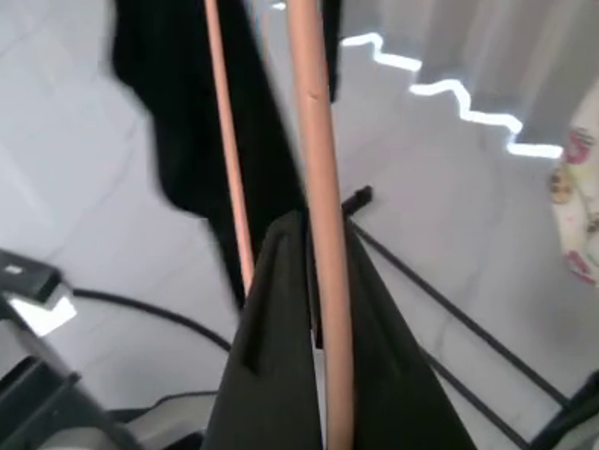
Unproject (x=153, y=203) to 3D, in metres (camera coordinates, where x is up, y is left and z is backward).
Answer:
(0.062, 0.431, -1.414)

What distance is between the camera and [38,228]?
1385 mm

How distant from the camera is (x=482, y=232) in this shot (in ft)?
4.497

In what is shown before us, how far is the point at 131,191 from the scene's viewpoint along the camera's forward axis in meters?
1.449

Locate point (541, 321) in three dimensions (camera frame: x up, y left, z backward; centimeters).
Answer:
(-23.3, -58.2, -122.4)

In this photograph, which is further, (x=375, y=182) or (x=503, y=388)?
(x=375, y=182)

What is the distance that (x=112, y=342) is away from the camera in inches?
46.96

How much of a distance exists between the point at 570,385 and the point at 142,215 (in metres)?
1.164

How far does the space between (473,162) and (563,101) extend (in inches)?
10.86

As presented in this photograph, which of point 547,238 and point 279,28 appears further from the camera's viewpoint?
point 279,28

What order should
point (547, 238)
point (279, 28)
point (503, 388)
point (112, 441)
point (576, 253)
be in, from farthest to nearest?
point (279, 28) > point (547, 238) > point (503, 388) > point (576, 253) > point (112, 441)

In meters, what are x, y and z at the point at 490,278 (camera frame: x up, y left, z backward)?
(-0.137, -0.482, -1.292)

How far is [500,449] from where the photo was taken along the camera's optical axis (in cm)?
105.1

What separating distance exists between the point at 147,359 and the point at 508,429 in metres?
0.834

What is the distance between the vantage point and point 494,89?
1530 millimetres

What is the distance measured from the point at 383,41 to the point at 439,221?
73.6 centimetres

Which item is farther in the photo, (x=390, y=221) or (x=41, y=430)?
(x=390, y=221)

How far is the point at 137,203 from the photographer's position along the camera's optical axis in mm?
1424

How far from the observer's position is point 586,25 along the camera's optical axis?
4.028 feet

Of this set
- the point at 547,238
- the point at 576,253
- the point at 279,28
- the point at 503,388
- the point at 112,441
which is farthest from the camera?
the point at 279,28

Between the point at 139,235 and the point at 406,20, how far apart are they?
1.086 metres

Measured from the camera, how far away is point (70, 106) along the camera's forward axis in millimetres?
1660

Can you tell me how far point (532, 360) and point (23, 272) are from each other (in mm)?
1303
